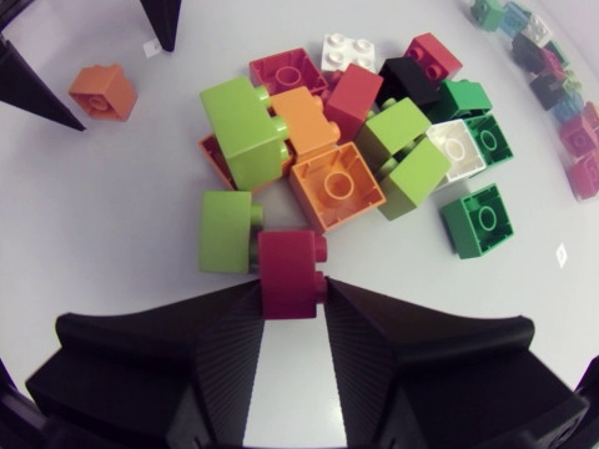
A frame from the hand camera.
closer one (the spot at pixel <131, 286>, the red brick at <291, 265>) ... The red brick at <291, 265>.
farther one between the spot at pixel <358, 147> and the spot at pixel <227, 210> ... The spot at pixel <358, 147>.
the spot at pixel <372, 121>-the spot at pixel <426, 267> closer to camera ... The spot at pixel <372, 121>.
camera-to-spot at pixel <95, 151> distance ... 13.5 cm.
